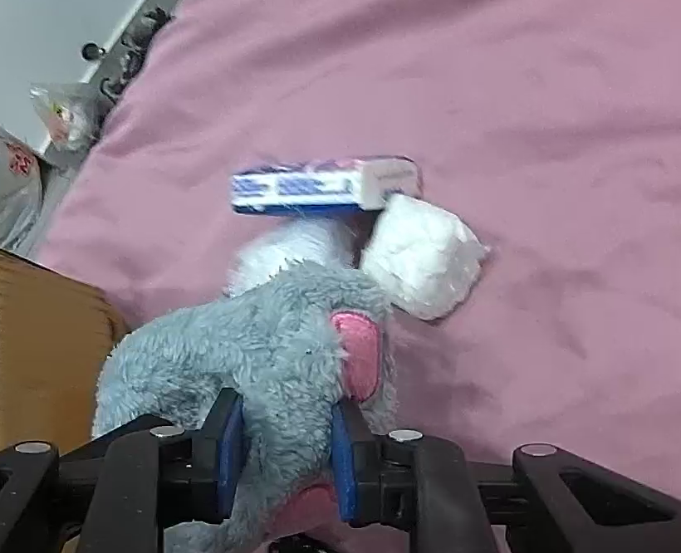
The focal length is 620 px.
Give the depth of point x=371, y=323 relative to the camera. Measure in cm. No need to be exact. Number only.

14

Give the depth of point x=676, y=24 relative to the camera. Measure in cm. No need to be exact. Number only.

23

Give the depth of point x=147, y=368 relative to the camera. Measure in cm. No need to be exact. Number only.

14

